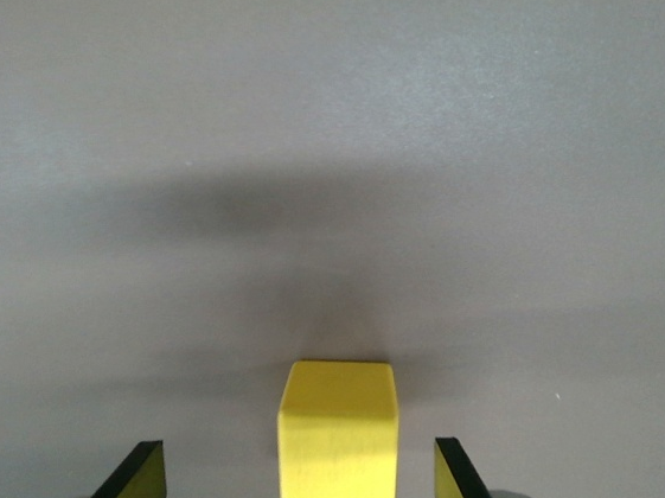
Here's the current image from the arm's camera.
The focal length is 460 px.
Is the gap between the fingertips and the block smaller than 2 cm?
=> No
